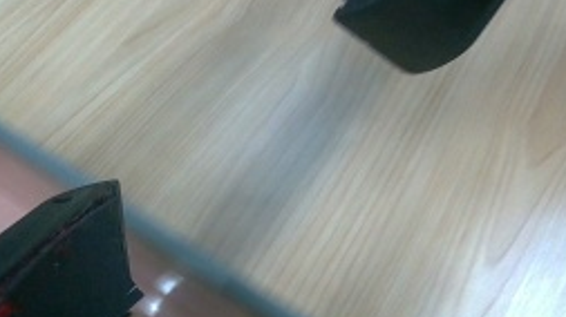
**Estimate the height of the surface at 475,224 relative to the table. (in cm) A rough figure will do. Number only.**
0

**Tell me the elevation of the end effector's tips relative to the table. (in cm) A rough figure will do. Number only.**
10

